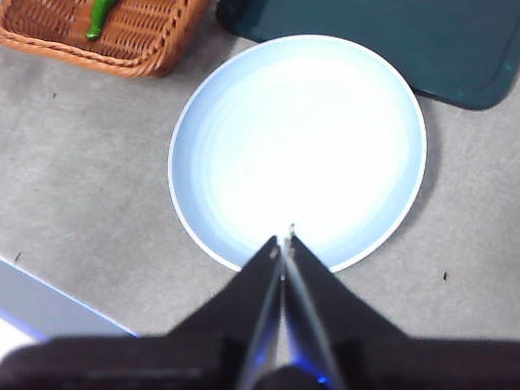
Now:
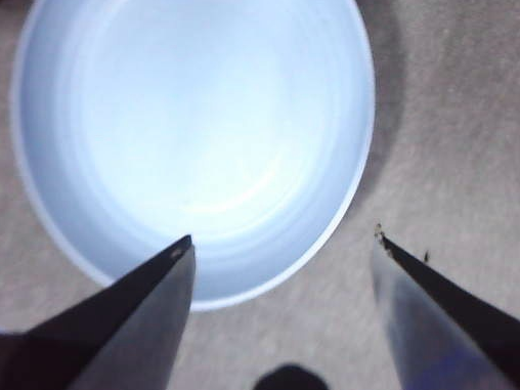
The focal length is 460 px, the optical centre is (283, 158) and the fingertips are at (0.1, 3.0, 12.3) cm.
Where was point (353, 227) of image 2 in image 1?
[396, 249]
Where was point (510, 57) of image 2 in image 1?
[506, 158]
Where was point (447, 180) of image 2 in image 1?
[463, 225]
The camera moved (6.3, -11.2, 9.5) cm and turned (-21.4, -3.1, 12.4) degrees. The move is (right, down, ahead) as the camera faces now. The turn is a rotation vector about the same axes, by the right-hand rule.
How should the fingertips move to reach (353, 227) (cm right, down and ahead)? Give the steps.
In image 1: (396, 249)
Lens distortion: small
Corrected for the turn = (396, 249) rotated by (21.4, 3.1, -12.4) degrees = (422, 47)
Shift in y = 47 - 227 = -180 px
Pixels from centre = 47 - 158 = -111 px
Depth = (focal length * move down - pixels from centre * move ahead) / shift = (460 * (-11.2) - (-111) * 9.5) / (-180) = (-5152 - (-1054.5)) / (-180) = -4097.5 / (-180) = 22.8 cm
Right of the camera = (x - centre x) * depth / focal length = (353 - 283) * 22.8 / 460 = 3.5 cm
Down from the camera = (y - centre y) * depth / focal length = (227 - 158) * 22.8 / 460 = 3.4 cm
From the fingertips = (right, down, depth) - fingertips = (3.5, 3.4, 22.8) - (0.1, 3.0, 12.3) = (3.4, 0.4, 10.5) cm
Between the fingers? no
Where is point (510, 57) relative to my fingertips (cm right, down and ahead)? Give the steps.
In image 1: (506, 158)
Lens distortion: small
Corrected for the turn = (506, 158) rotated by (21.4, 3.1, -12.4) degrees = (535, -83)
Shift in y = -83 - 57 = -140 px
Pixels from centre = -83 - 158 = -241 px
Depth = (focal length * move down - pixels from centre * move ahead) / shift = (460 * (-11.2) - (-241) * 9.5) / (-140) = (-5152 - (-2289.5)) / (-140) = -2862.5 / (-140) = 20.4 cm
Right of the camera = (x - centre x) * depth / focal length = (510 - 283) * 20.4 / 460 = 10.1 cm
Down from the camera = (y - centre y) * depth / focal length = (57 - 158) * 20.4 / 460 = -4.5 cm
From the fingertips = (right, down, depth) - fingertips = (10.1, -4.5, 20.4) - (0.1, 3.0, 12.3) = (10.0, -7.5, 8.1) cm
Between the fingers? no
